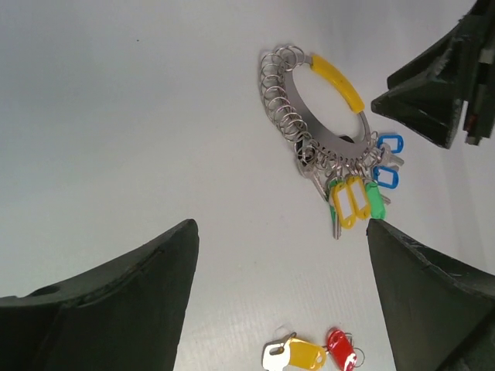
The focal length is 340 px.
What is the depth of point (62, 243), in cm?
19.2
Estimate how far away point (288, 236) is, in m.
0.295
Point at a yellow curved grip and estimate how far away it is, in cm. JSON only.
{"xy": [322, 67], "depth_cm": 33.0}
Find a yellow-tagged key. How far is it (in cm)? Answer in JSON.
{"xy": [356, 185], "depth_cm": 34.8}
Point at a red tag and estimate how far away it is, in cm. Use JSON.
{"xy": [340, 348], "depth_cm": 31.8}
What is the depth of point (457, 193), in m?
0.498
